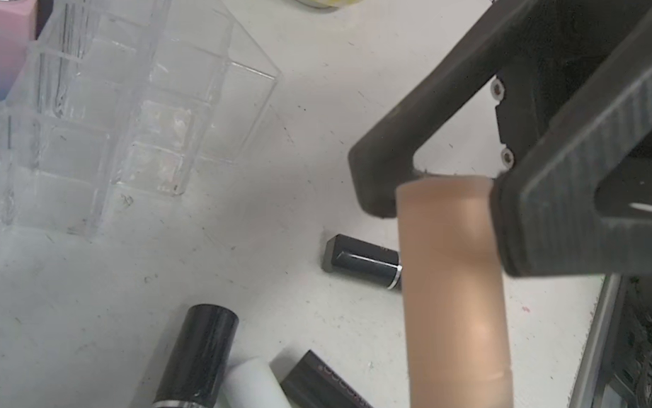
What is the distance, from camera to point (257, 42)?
13.61 inches

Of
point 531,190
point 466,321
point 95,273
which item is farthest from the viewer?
point 95,273

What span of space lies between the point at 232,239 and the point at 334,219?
0.198 feet

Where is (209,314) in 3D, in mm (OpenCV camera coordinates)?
(-44, 43, 216)

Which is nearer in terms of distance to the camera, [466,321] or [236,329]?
[466,321]

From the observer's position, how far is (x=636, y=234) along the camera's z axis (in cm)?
7.8

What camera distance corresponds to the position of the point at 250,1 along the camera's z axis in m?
0.369

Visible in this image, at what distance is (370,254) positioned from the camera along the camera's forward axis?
0.266m

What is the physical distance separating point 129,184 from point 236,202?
1.90 inches

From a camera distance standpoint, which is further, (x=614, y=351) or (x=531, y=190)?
(x=614, y=351)

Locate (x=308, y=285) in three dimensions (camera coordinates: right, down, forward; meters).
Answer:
(-0.006, 0.040, 0.261)

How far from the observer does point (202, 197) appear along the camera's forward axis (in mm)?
265

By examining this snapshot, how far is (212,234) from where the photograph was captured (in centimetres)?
25.7

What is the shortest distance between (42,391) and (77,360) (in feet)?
0.042

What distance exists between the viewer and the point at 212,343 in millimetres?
210

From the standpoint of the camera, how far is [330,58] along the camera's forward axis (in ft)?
1.225

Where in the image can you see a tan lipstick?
(451, 316)

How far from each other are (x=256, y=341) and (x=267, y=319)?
0.011m
